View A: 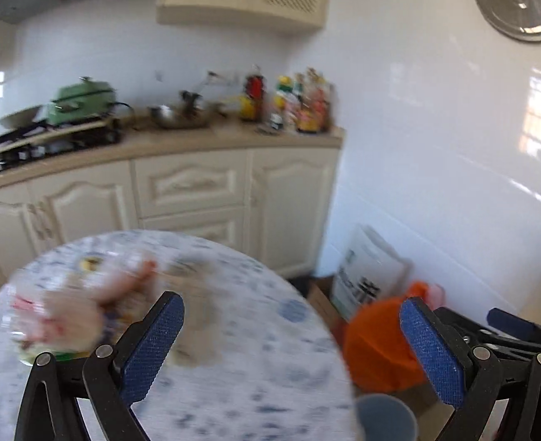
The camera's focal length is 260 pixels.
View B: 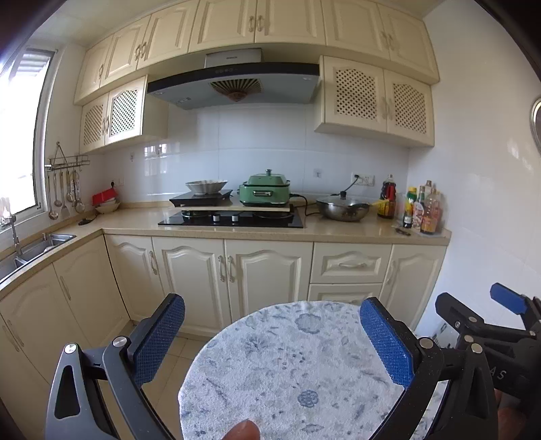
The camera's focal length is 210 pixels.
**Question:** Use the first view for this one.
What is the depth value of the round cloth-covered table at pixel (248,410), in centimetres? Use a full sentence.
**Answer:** The depth of the round cloth-covered table at pixel (248,410) is 20.5 centimetres.

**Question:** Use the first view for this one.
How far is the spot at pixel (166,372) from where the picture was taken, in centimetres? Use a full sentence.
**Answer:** Relative to the camera, the spot at pixel (166,372) sits at a depth of 23.4 centimetres.

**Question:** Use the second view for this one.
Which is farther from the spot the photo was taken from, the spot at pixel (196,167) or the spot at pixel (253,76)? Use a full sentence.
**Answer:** For the spot at pixel (196,167) versus the spot at pixel (253,76), the deeper object is the spot at pixel (196,167).

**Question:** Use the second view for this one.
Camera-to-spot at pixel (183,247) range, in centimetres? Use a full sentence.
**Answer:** The image puts the spot at pixel (183,247) at a depth of 97.5 centimetres.

